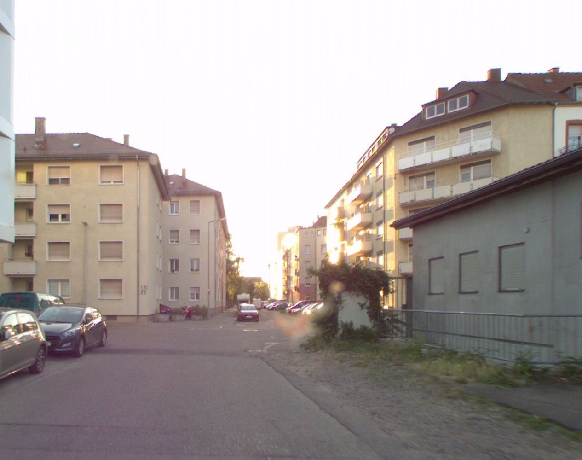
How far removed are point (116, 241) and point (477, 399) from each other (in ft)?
94.3

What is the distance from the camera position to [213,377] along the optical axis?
9.18 metres

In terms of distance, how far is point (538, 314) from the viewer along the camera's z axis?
8.48 metres

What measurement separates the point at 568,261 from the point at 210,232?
135 ft

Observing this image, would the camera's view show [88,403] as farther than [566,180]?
No

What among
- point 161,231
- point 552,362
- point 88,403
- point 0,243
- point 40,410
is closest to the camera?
point 40,410

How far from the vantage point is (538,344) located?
33.9ft

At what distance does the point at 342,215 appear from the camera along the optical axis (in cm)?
5970

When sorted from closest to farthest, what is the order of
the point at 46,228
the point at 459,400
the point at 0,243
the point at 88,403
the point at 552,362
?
the point at 88,403
the point at 459,400
the point at 552,362
the point at 0,243
the point at 46,228

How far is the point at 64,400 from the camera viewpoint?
624 centimetres

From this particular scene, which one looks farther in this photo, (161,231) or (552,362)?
(161,231)

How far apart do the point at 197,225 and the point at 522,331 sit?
134 feet

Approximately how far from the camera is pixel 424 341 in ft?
39.4

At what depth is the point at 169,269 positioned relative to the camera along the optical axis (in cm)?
4742

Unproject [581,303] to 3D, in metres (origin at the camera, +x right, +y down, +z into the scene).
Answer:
(5.08, 1.42, 9.46)

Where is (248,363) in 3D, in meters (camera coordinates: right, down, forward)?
(-1.20, 3.57, 11.95)

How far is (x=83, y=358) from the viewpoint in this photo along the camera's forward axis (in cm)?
1157

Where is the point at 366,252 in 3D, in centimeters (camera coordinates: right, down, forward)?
(715, 250, 4947)

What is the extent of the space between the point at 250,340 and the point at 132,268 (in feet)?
51.3

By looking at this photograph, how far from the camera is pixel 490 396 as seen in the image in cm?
667

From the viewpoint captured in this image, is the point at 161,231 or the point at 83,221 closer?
the point at 83,221

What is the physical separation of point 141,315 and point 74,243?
719cm

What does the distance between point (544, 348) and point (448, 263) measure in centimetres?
381
